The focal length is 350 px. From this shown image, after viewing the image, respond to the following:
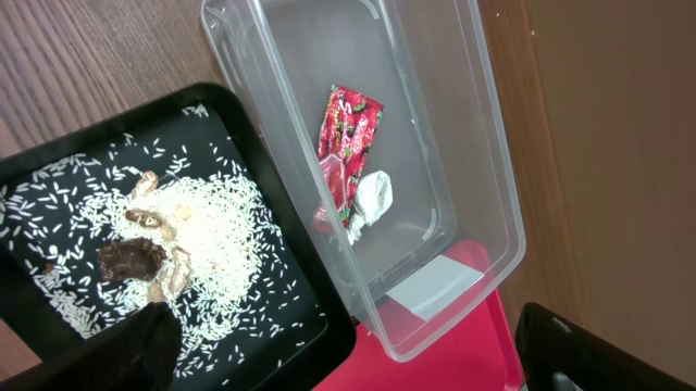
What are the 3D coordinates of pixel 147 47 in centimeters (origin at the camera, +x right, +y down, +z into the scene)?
(-15.0, -11.1, 26.0)

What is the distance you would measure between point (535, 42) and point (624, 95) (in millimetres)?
133

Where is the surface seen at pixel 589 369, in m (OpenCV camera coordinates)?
(0.046, 0.033, 0.066)

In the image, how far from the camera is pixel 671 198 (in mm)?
454

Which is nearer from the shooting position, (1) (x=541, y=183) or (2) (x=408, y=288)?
(2) (x=408, y=288)

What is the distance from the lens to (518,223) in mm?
339

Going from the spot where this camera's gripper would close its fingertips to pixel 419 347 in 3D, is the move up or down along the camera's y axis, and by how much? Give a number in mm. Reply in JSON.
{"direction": "down", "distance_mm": 89}

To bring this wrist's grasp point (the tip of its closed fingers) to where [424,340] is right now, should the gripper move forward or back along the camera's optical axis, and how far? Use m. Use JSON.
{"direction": "forward", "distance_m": 0.194}

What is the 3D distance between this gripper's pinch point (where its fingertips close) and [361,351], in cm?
32.0

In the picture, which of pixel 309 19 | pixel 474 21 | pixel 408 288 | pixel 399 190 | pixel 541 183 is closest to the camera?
pixel 474 21

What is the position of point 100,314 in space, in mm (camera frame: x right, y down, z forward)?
(-183, 87, 257)

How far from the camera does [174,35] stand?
0.27 m

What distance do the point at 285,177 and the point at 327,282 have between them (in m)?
0.10

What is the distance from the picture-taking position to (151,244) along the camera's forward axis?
267 millimetres

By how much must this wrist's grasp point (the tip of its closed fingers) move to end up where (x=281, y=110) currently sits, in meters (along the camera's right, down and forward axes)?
(-0.043, -0.089, 0.132)

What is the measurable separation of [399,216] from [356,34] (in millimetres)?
194

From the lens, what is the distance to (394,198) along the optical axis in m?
0.39

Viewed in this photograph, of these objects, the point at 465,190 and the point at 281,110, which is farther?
the point at 465,190

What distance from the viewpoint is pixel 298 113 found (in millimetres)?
217

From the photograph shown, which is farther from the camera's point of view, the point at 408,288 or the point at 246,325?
the point at 408,288

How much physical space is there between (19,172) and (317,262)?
0.719 ft

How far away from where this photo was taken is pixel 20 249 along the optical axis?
23.2 cm

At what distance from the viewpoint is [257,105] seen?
28.1 centimetres

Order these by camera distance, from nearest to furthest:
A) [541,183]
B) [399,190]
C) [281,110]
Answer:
[281,110], [399,190], [541,183]

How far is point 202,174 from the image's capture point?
0.933 ft

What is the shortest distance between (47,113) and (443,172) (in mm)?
354

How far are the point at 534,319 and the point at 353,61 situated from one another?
0.31 m
